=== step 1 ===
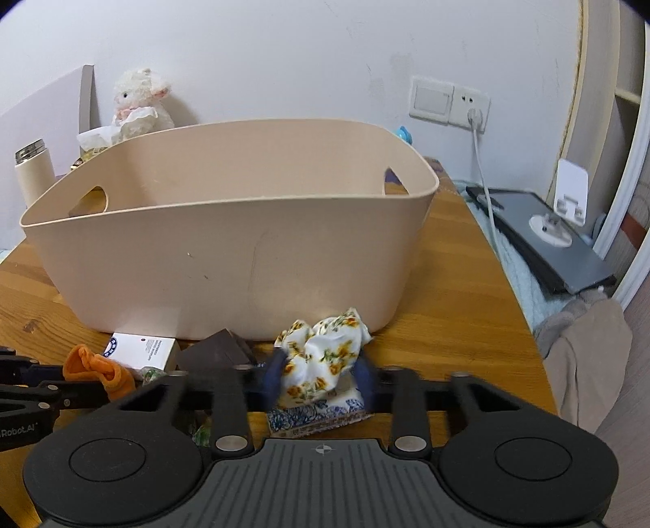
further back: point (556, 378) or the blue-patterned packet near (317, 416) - Point (556, 378).
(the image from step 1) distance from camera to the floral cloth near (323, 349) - 126 millimetres.
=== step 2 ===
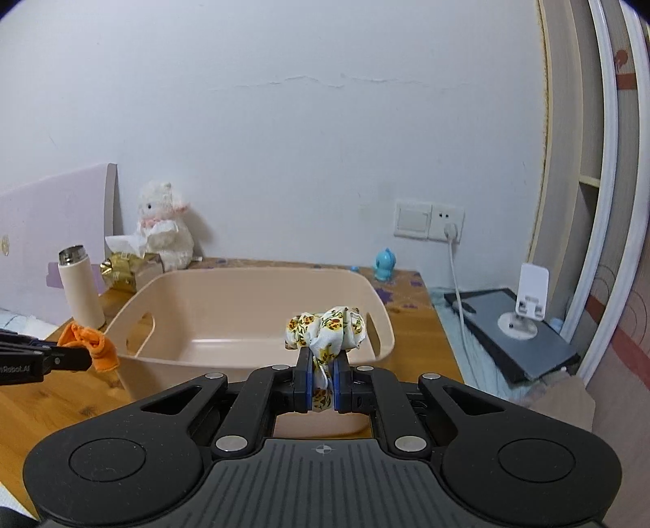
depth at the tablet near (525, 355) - 485 millimetres.
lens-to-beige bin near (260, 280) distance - 421 millimetres.
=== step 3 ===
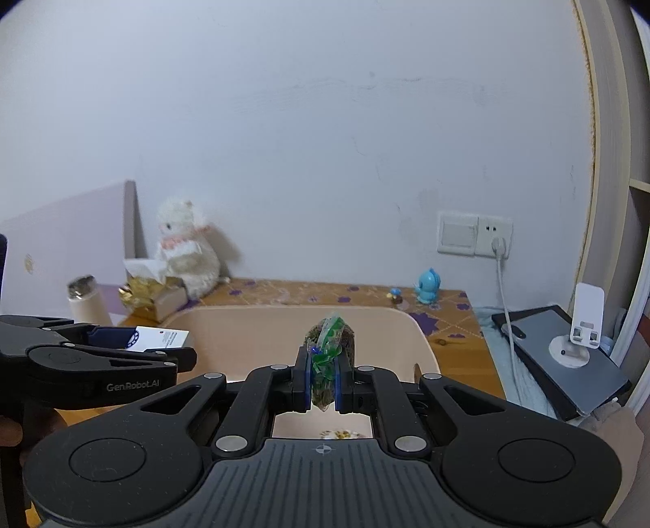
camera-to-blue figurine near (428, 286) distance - 582 millimetres.
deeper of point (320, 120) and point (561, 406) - Point (320, 120).
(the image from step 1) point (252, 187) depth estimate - 323 millimetres.
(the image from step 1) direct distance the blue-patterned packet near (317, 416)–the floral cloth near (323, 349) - 53 millimetres.
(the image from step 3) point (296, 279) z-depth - 725 millimetres.
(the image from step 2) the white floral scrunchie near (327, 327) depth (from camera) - 129 millimetres.
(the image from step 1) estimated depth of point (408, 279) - 275 millimetres.
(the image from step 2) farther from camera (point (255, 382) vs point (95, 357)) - Point (95, 357).
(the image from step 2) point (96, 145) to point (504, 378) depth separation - 169 millimetres.
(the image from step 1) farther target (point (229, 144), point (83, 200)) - Point (83, 200).
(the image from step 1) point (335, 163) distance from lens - 308 millimetres.
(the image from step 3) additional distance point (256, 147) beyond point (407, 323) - 276 millimetres.
